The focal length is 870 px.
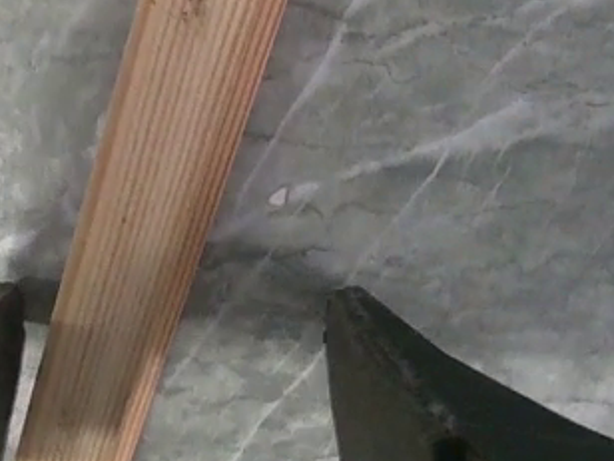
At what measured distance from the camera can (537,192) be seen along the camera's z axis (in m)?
0.148

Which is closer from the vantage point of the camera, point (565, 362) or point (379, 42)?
point (379, 42)

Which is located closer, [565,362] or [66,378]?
[66,378]

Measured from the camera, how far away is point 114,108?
12.3cm

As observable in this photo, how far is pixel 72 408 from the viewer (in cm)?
13.8

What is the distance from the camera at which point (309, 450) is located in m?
0.169

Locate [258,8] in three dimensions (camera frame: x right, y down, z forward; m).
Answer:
(-0.007, -0.030, 0.118)

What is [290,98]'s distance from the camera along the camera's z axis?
13.7 centimetres

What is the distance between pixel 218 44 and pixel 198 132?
1.3cm

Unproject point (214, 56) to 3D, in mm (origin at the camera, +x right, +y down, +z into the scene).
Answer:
(-13, -24, 118)

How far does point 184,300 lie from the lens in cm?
14.1

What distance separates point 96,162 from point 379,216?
49mm

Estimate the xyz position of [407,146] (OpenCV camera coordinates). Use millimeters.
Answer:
(16, -14, 143)

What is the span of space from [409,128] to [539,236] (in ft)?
0.100

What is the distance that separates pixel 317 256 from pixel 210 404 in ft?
0.119

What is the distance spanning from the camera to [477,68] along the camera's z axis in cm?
13.8

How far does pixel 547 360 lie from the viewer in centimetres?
16.4

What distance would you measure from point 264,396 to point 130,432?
1.09 inches

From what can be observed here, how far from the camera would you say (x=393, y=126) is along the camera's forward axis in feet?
0.463
